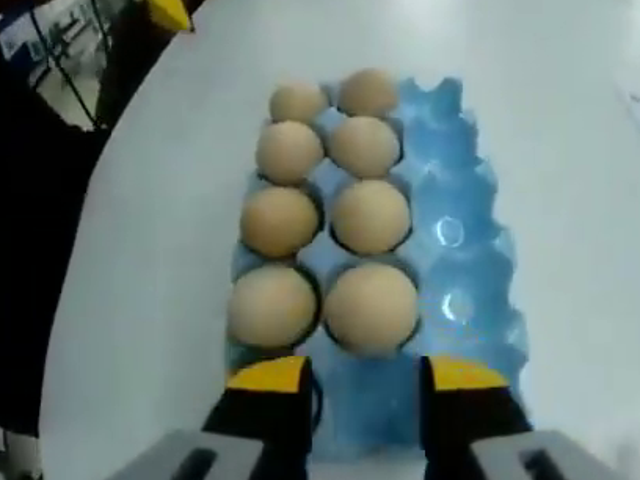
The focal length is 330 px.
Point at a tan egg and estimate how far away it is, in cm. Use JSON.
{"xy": [370, 306], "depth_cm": 12.9}
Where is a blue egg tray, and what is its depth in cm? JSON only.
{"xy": [458, 254], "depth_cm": 16.6}
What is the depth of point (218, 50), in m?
0.356
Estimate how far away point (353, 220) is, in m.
0.152
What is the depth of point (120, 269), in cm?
20.4
